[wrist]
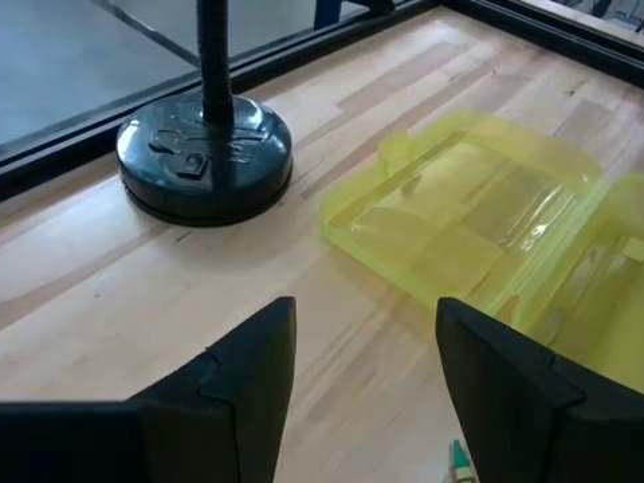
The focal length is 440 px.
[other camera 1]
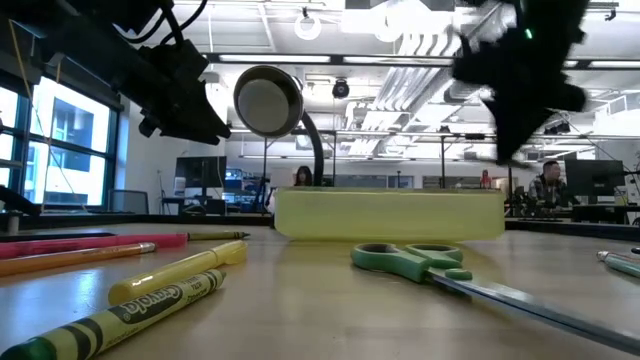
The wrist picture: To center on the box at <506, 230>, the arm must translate right.
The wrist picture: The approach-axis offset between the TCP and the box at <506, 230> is 21.9 centimeters.
